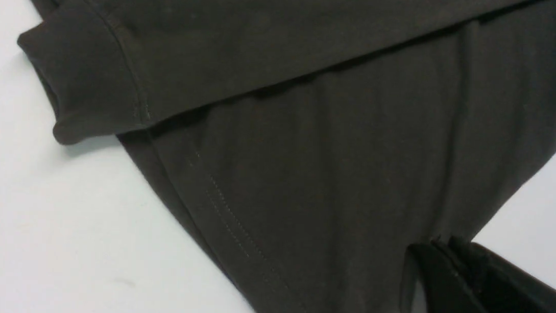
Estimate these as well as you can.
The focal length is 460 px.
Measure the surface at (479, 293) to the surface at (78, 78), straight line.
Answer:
26.3 cm
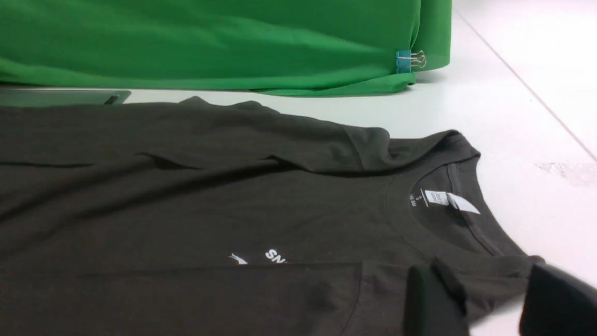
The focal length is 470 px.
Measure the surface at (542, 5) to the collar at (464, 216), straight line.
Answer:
87.3 cm
